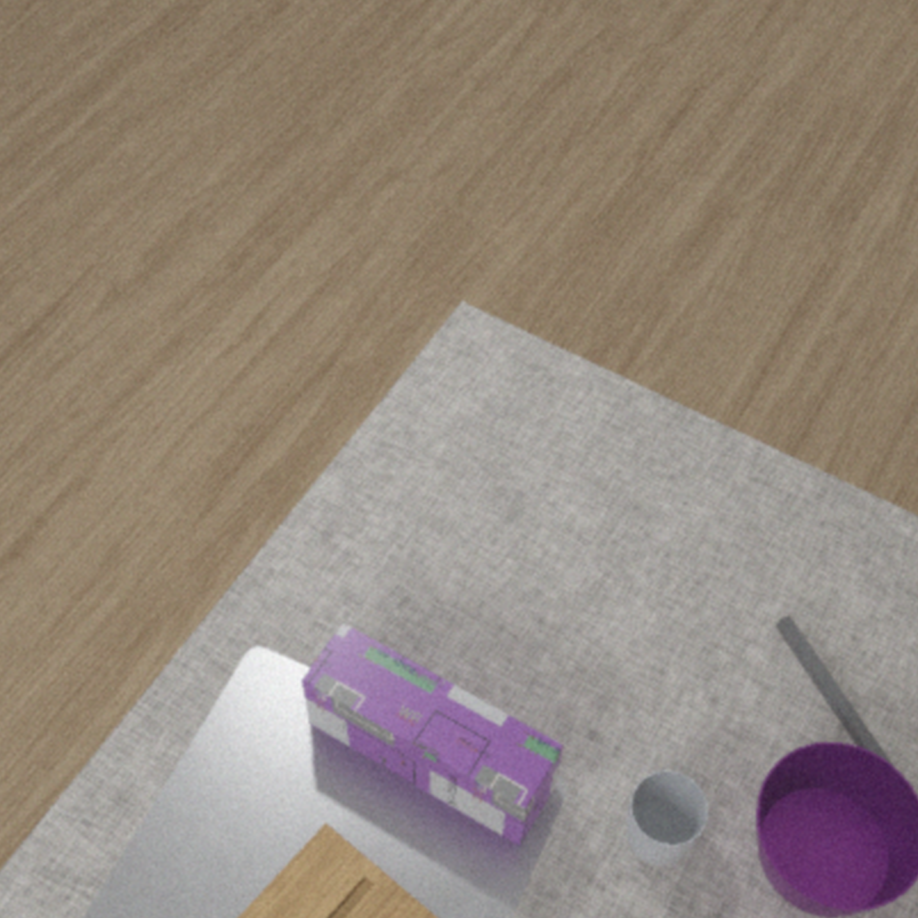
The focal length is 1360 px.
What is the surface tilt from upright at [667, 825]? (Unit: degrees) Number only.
90

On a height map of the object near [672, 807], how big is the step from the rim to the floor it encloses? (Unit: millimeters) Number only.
50

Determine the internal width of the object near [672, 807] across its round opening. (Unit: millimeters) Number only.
54

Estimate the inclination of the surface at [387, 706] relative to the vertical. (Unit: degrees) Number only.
90

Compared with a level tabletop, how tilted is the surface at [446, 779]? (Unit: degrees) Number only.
90

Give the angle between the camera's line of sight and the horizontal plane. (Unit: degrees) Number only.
55

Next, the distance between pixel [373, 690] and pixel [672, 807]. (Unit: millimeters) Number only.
246

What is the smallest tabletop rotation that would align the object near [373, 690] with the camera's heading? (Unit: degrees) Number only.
60

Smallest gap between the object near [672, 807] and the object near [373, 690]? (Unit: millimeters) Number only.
57

